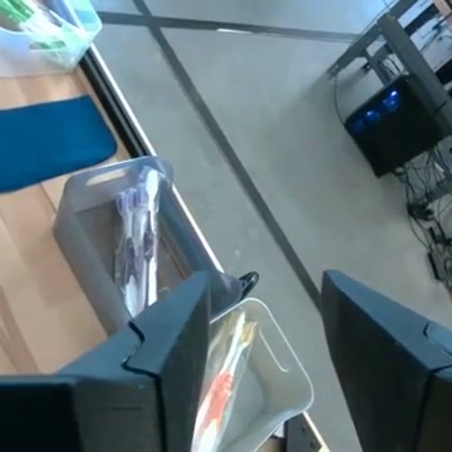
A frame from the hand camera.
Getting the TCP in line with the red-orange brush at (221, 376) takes 2.7 cm left and 24.5 cm down.
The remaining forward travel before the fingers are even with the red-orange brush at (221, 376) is 24.9 cm.
